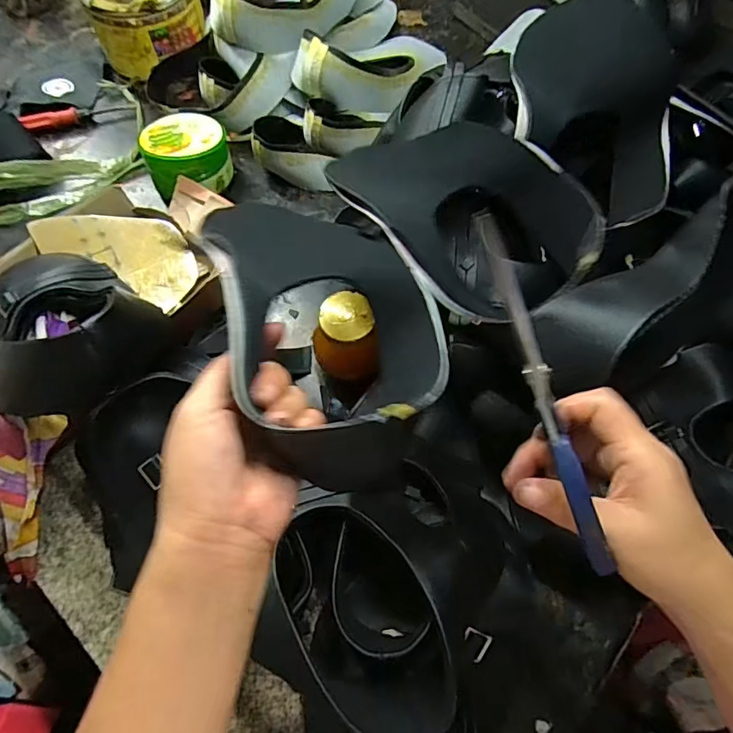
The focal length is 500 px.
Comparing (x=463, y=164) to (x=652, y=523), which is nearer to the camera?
(x=652, y=523)

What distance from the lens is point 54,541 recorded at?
448mm

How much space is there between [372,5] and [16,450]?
827mm

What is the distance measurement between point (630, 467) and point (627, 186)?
0.376 m

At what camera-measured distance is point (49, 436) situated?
0.414 meters

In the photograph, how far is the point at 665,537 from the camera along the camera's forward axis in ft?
0.803

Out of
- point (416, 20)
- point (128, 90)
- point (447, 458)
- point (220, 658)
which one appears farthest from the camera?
point (416, 20)

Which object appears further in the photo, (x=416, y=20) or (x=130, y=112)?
(x=416, y=20)

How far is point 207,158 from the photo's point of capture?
0.599 m

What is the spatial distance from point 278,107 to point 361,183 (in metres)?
0.307

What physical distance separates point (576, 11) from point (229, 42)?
1.431 ft

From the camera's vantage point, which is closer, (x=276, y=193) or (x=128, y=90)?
(x=276, y=193)

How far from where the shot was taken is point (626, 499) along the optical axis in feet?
0.834

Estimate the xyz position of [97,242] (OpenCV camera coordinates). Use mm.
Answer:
(-285, -132, 530)

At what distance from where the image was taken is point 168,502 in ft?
0.784

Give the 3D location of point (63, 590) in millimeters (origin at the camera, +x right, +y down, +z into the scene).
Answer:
(-261, 193, 431)

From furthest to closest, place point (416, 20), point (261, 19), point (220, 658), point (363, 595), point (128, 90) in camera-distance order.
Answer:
point (416, 20)
point (128, 90)
point (261, 19)
point (363, 595)
point (220, 658)

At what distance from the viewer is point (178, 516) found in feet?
0.772

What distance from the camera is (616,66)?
18.79 inches

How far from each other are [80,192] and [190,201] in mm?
160

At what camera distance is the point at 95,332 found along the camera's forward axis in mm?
358

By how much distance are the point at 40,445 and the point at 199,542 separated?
0.870ft

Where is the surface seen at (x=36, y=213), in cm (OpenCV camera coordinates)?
(-40.2, -18.6, 61.0)
